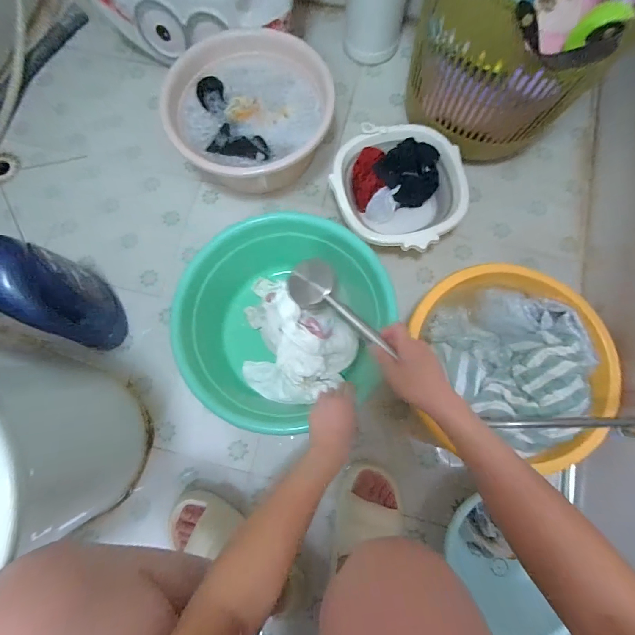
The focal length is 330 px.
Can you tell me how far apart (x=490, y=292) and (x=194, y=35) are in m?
0.854

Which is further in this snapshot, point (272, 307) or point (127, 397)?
point (127, 397)

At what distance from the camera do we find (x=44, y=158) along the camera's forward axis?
834 mm

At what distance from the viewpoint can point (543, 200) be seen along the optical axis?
774 millimetres

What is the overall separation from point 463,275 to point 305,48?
1.955ft

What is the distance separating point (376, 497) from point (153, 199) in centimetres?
80.0

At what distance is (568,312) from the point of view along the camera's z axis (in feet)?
1.891

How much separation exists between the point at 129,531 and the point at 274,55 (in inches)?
39.55

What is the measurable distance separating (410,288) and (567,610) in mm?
567

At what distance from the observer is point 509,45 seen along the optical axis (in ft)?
1.642

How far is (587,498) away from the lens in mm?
567

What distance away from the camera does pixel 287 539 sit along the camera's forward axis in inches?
13.88

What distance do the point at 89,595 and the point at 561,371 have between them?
65.9 cm

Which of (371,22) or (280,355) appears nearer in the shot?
(280,355)

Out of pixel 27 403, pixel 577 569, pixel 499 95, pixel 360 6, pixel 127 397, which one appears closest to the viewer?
pixel 577 569

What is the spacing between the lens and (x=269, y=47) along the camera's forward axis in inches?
28.60

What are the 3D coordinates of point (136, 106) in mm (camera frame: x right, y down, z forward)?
(-462, -539, 848)

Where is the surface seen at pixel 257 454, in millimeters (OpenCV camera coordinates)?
(-117, 268, 649)

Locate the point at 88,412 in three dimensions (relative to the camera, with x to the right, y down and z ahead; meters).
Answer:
(-0.430, 0.178, 0.624)

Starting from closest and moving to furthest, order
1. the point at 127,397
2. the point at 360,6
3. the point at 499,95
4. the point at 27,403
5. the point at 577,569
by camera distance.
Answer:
the point at 577,569, the point at 27,403, the point at 499,95, the point at 127,397, the point at 360,6

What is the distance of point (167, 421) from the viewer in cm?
67.9

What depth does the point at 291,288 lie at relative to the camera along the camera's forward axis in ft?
1.696
